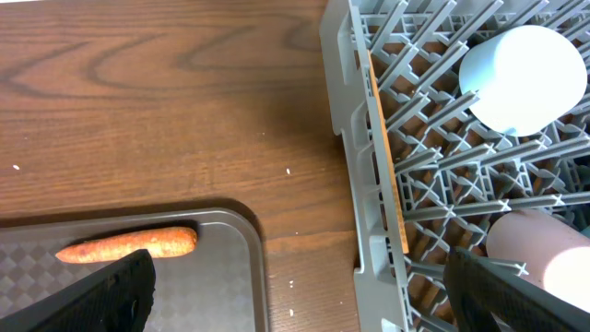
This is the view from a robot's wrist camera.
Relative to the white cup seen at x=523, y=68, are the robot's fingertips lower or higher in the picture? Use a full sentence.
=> In the picture, the robot's fingertips appear lower than the white cup seen at x=523, y=68.
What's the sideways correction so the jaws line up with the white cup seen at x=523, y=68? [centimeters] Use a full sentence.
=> The TCP must translate sideways to align with the white cup seen at x=523, y=68, by 22.2cm right.
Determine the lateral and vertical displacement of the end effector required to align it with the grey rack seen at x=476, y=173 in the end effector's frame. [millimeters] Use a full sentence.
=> In the tool frame, pointing the fingers straight at the grey rack seen at x=476, y=173 calls for a shift of 213mm right and 83mm down.
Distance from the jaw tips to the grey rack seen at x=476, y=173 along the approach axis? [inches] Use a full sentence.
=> Projected onto the approach axis, the distance from the fingertips to the grey rack seen at x=476, y=173 comes to 9.5in.
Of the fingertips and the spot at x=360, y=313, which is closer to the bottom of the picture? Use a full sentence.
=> The spot at x=360, y=313 is closer to the bottom edge than the fingertips.
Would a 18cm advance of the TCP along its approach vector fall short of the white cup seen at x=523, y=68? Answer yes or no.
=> Yes.
